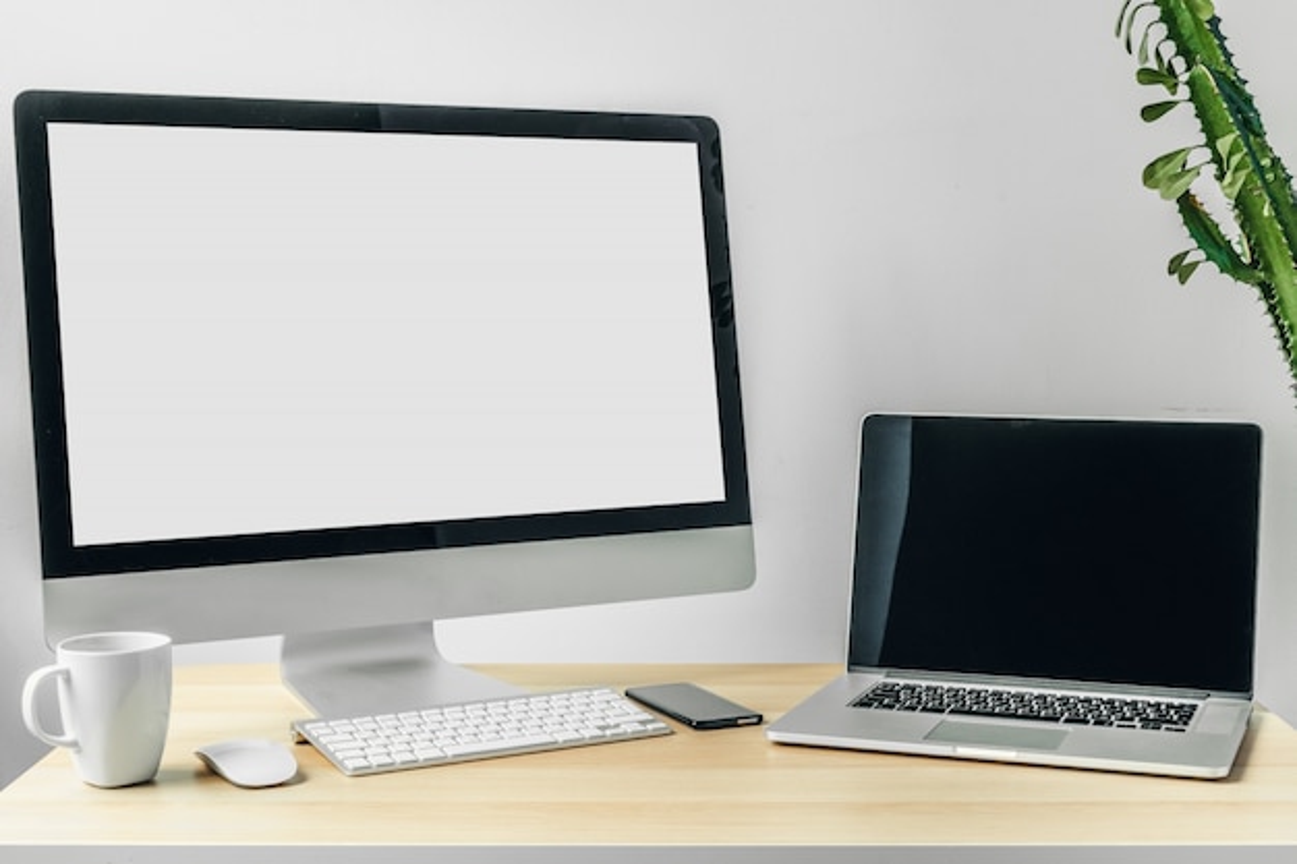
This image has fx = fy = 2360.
the laptop est. width	0.30 m
width across the white coffee mug	0.11 m
the computer monitor physical width	0.57 m
the laptop keyboard at (x=1030, y=707) overall length	0.27 m
the white keyboard at (x=479, y=730) real-world length	0.28 m
